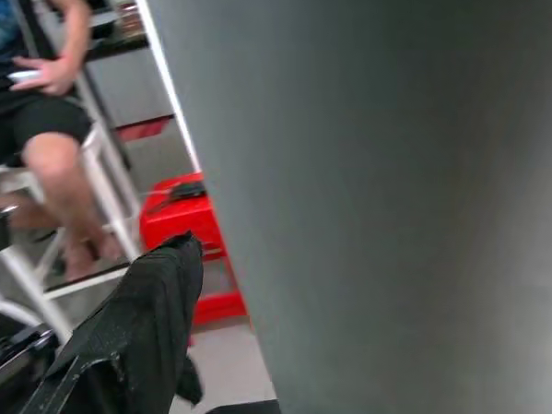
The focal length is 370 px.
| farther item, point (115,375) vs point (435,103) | point (115,375) |
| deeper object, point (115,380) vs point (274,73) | point (115,380) |
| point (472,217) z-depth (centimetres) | 3.8 |
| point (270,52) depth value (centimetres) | 3.2 |
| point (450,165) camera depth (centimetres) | 3.5 |
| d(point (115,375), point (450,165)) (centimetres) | 5.9 |
